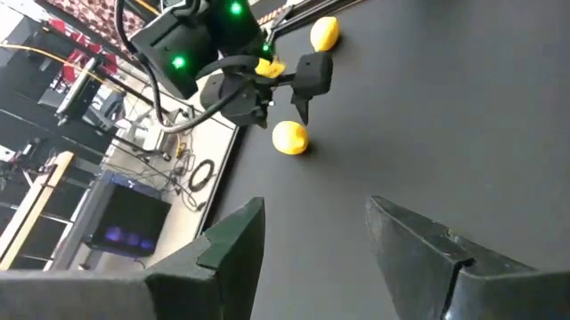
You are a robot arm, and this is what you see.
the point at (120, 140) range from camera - 300.1 centimeters
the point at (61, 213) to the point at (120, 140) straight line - 103.4 centimeters
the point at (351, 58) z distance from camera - 51.1 centimeters
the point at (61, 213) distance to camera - 217.2 centimeters
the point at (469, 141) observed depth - 31.9 centimeters
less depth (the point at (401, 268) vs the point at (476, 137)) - The point at (401, 268)
